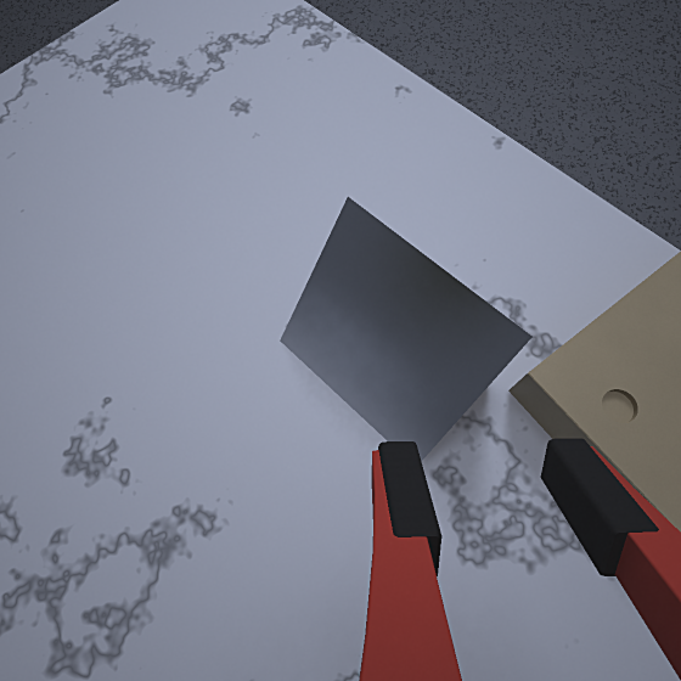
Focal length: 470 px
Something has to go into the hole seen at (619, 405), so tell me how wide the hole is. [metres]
0.018

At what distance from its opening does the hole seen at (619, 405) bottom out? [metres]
0.004

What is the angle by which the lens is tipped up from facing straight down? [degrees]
21

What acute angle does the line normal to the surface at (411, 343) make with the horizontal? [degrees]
40

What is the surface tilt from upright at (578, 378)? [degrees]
90

